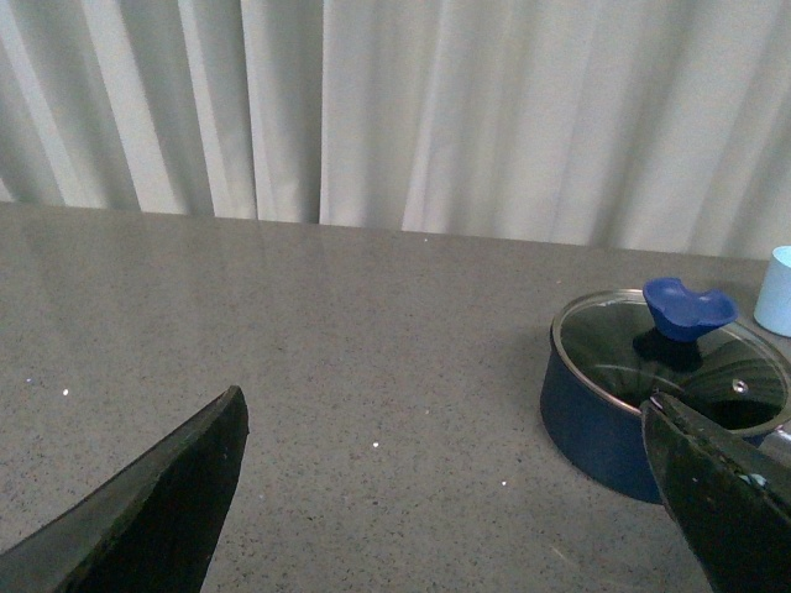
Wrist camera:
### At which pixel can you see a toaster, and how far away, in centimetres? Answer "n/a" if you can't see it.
n/a

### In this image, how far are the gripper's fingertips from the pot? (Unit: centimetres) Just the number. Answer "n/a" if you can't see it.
28.1

